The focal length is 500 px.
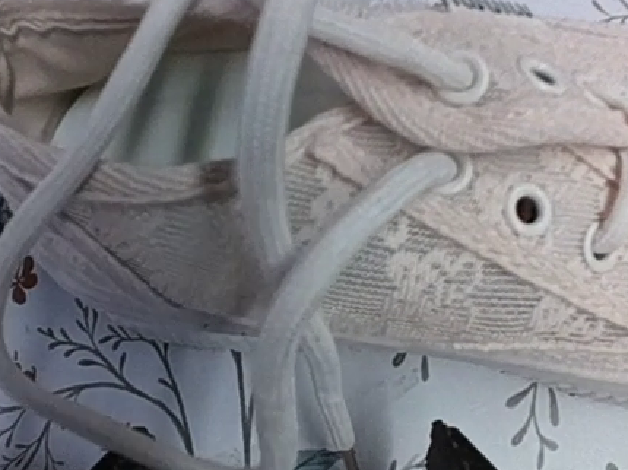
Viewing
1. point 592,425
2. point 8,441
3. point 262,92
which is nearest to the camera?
point 262,92

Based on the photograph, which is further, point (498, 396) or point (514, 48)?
point (498, 396)

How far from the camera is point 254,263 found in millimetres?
76

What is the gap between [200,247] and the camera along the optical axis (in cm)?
7.6

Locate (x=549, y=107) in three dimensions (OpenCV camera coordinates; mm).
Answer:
(38, -20, 71)

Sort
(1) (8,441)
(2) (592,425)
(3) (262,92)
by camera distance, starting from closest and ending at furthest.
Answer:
(3) (262,92), (2) (592,425), (1) (8,441)

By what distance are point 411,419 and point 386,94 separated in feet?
0.290

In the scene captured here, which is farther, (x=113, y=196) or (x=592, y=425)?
(x=592, y=425)

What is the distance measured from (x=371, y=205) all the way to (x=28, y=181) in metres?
0.056

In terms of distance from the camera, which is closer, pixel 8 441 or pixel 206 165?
pixel 206 165

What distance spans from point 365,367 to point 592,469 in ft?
0.232

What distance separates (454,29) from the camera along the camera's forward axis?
7.4 cm

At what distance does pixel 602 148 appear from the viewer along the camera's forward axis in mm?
75

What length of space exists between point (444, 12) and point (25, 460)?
0.171 metres

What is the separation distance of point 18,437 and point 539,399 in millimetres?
159

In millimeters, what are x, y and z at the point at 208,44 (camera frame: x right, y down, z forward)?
(-20, -36, 88)

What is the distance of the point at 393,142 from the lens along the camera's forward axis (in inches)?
2.94

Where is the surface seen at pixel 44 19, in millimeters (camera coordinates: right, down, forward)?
(-52, -41, 80)

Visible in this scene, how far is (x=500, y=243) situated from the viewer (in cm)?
7.4

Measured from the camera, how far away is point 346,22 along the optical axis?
7.1 cm

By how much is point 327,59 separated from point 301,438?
9.7cm

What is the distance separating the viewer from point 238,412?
0.429ft

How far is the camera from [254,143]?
0.230 feet
